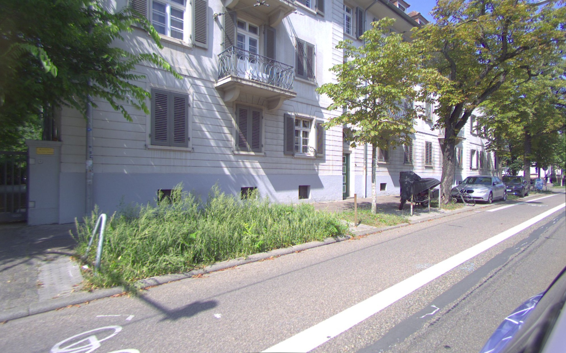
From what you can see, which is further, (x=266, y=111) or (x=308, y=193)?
(x=308, y=193)

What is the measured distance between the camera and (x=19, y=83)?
5234 mm

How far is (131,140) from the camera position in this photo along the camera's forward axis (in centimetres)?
853

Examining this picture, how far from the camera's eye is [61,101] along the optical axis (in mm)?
6466

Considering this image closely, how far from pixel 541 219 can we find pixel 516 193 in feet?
38.2

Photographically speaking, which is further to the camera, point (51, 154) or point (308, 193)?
point (308, 193)

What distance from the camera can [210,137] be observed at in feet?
33.4

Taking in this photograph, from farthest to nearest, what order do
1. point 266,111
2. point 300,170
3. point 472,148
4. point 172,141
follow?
point 472,148 → point 300,170 → point 266,111 → point 172,141

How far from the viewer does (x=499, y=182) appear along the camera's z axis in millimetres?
15949

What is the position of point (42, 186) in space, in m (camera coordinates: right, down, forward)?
(-5.87, 0.33, 7.26)

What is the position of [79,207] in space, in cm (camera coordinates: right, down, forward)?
(-525, 87, 768)

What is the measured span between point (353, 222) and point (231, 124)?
17.8 feet

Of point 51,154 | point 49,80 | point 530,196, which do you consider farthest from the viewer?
point 530,196

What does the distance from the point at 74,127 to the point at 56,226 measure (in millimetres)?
2447

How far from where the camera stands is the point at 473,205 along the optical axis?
533 inches

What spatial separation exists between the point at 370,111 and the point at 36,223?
10144 millimetres

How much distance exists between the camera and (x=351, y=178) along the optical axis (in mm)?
16199

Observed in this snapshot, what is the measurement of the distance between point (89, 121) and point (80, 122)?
1.30 ft

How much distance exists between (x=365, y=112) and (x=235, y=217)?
18.6ft

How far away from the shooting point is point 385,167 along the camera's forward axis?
18.1m

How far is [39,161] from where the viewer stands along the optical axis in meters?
7.18

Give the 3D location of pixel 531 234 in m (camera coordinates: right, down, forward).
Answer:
(6.02, 1.42, 6.97)

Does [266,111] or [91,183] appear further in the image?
[266,111]
